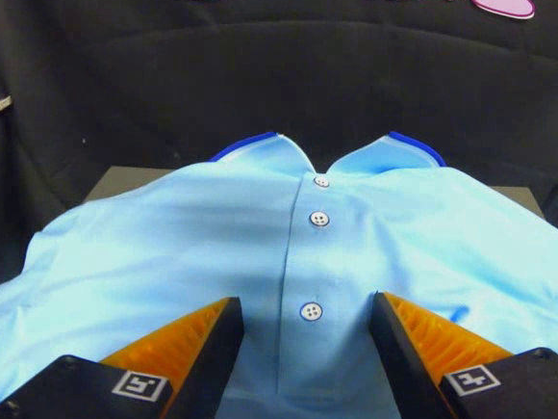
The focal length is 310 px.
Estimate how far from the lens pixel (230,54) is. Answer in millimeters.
586 mm.
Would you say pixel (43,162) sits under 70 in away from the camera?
Yes.
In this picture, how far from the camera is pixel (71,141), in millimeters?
814 mm.
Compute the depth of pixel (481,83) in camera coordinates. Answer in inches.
22.2 in.
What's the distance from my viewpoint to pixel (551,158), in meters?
0.703 m.
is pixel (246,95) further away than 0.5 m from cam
Yes.
